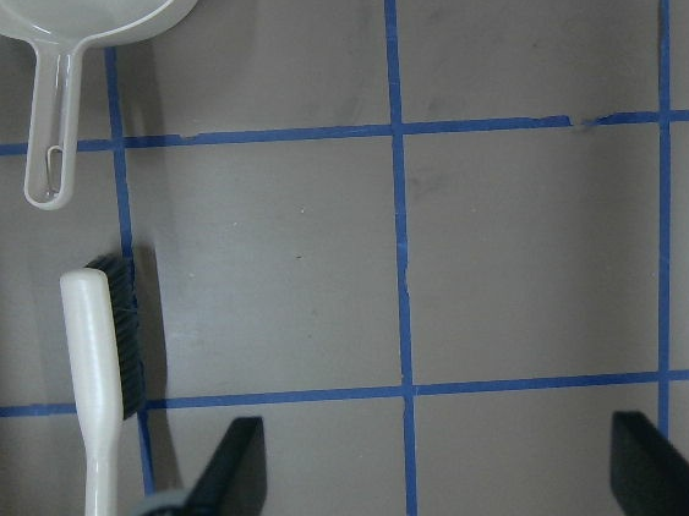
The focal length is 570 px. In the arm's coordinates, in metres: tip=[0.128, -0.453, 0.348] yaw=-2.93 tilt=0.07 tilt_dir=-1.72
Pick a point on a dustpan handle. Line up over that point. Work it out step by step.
Dustpan handle: pixel (50, 170)
Spot straight below the gripper: (401, 274)
Error right in the image ≈ -0.259 m
Error up in the image ≈ 0.095 m
Image right, in the arm's axes = (cos(yaw), sin(yaw)) = (cos(-2.93), sin(-2.93)) = (-0.978, -0.210)
Image up, in the arm's axes = (-sin(yaw), cos(yaw)) = (0.210, -0.978)
Move = error right · image right + error up · image up = -0.259 · (-0.978, -0.210) + 0.095 · (0.210, -0.978) = (0.273, -0.039) m
Goal = tip + move = (0.128, -0.453) + (0.273, -0.039) = (0.401, -0.492) m
Length of the move = √(0.273² + (-0.039)²) = 0.276 m
Lined up already (within 0.02 m)? 0.276 ≥ 0.02, so no
